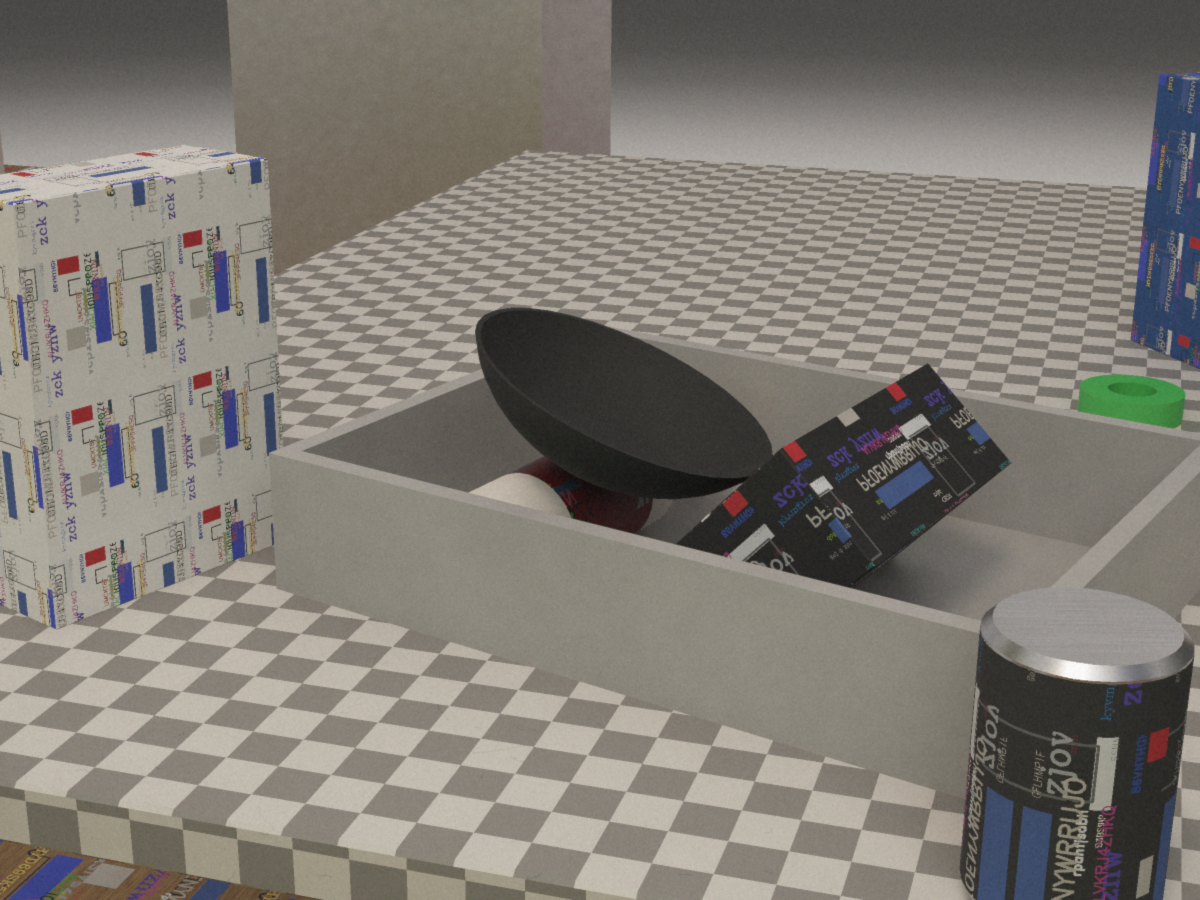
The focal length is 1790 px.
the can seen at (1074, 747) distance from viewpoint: 61.4 centimetres
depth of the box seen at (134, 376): 88.9 centimetres
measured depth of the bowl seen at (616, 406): 98.6 centimetres
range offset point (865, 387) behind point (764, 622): 26.9 centimetres
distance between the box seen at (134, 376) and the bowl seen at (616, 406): 25.9 centimetres
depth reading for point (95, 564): 89.4 centimetres
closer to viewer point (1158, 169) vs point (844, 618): point (844, 618)
